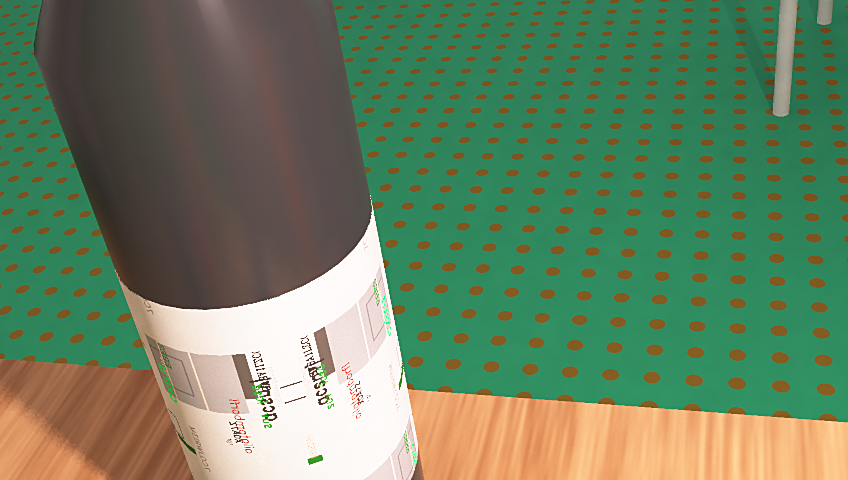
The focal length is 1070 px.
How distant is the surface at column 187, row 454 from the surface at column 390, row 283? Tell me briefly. Approximately 127.1 cm.
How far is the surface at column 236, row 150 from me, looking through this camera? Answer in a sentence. It's about 29.6 cm away.
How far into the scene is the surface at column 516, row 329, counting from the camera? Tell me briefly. About 153.3 cm.
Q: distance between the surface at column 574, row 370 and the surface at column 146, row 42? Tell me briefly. Around 122.5 cm.
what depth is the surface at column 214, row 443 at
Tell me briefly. Approximately 36.5 cm.
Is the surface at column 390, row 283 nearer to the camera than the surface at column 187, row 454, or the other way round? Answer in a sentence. I'd say the surface at column 187, row 454.
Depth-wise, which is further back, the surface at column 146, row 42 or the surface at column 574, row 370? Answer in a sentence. I think the surface at column 574, row 370.
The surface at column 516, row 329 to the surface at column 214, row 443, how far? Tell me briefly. Close to 118.7 cm.
